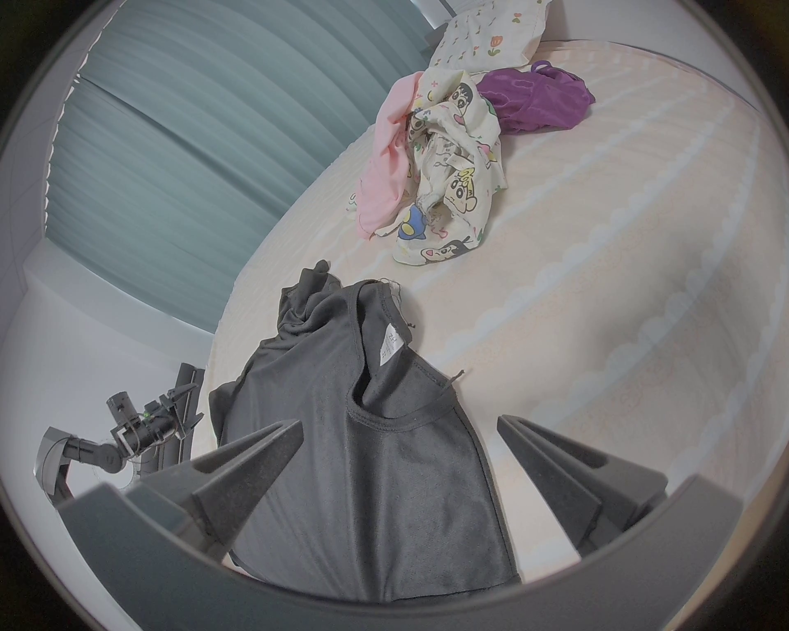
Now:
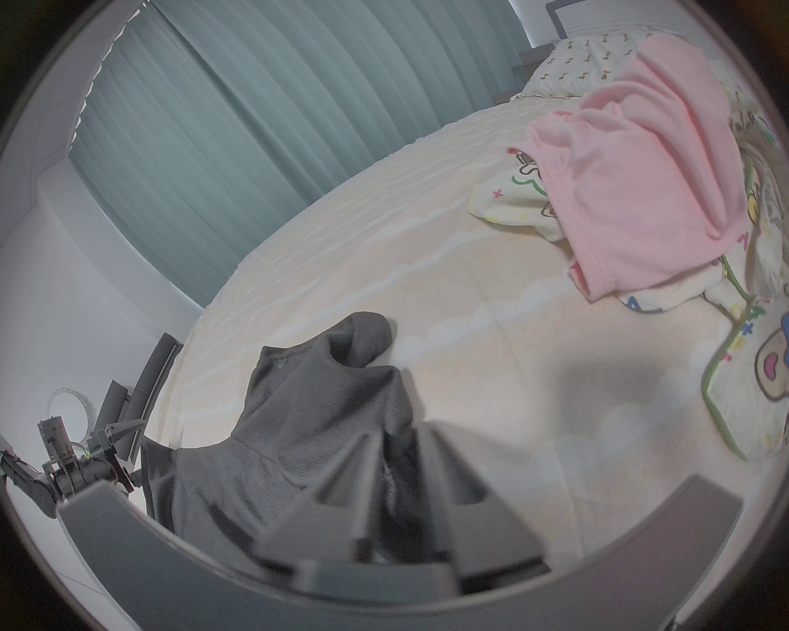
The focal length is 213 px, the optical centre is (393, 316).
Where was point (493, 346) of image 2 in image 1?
[344, 264]
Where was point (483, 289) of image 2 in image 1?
[345, 248]
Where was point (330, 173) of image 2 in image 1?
[289, 187]
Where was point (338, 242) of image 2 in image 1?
[302, 245]
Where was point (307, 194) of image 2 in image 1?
[275, 209]
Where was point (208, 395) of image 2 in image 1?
[249, 349]
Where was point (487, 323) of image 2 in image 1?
[344, 258]
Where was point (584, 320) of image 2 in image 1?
[366, 246]
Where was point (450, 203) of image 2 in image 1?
[345, 211]
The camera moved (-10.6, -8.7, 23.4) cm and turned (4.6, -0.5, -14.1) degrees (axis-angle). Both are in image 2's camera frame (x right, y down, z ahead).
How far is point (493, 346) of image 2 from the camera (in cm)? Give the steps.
In image 1: (344, 264)
Lens distortion: small
Without the rotation = (344, 264) rotated by (-4.6, 0.5, 14.1) degrees = (359, 272)
Parallax in x = 359 - 493 = -134 px
Pixels from centre = 359 - 393 = -34 px
Depth = (focal length × move right - pixels from centre × move ahead) / parallax = (213 × (-10.6) - (-34) × 23.4) / (-134) = (-2257.8 - (-795.6)) / (-134) = -1462.2 / (-134) = 10.9 cm
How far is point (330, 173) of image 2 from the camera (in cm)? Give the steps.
In image 1: (289, 187)
Lens distortion: too large to triangulate
Estimated depth ≈ 110.2 cm
